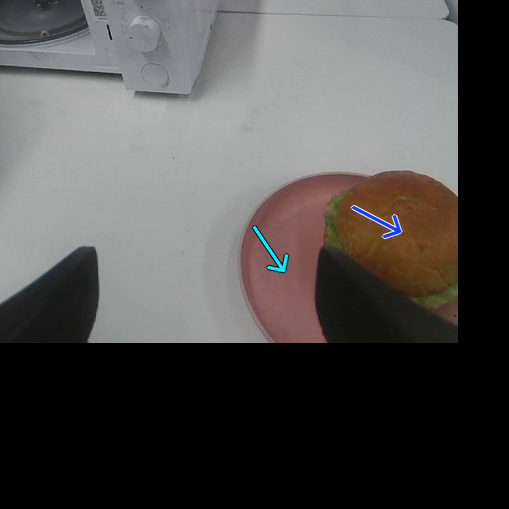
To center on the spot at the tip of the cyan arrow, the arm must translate right.
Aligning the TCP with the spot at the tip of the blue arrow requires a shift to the right.
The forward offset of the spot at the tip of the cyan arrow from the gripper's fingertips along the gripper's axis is 20.7 centimetres.
